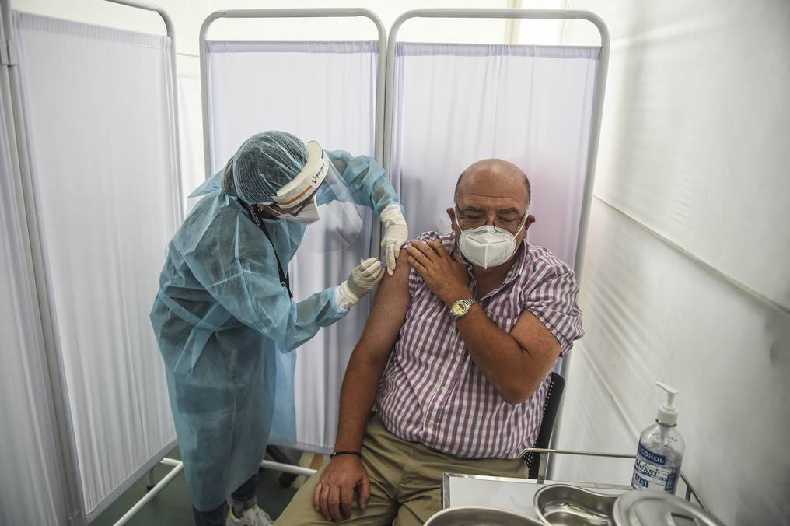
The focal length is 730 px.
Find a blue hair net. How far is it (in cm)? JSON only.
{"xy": [266, 165], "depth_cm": 169.5}
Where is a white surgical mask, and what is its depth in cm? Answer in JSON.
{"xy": [487, 244], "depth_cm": 170.8}
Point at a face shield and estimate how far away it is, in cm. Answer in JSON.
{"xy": [319, 201], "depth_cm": 194.0}
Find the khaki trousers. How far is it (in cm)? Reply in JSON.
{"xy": [397, 482], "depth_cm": 172.7}
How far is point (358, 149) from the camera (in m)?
2.08
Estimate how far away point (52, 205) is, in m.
1.91
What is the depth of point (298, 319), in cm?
181.7
